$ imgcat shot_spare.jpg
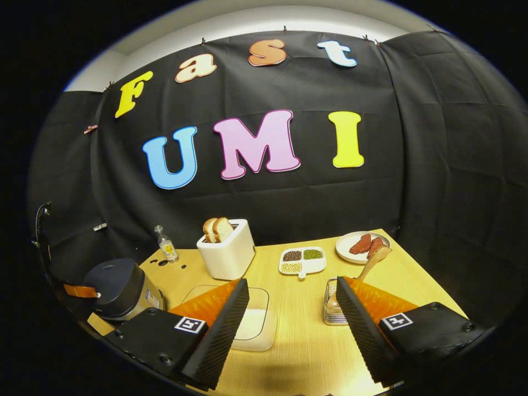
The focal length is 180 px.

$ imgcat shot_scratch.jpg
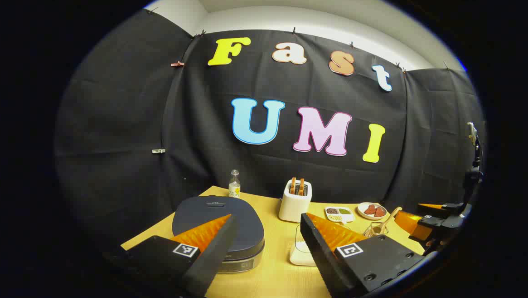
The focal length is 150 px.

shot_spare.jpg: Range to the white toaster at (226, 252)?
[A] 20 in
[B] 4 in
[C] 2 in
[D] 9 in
[A]
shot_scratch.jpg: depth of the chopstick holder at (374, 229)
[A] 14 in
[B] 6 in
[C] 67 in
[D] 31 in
[A]
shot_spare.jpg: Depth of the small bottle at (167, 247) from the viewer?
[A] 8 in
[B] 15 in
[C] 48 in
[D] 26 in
[D]
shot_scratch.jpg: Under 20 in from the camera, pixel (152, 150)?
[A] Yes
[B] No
[B]
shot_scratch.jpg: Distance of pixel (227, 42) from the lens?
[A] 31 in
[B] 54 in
[A]
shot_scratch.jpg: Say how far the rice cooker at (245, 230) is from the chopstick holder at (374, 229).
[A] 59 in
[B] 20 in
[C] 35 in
[B]
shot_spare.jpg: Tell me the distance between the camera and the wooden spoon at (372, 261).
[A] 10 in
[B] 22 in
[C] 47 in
[A]
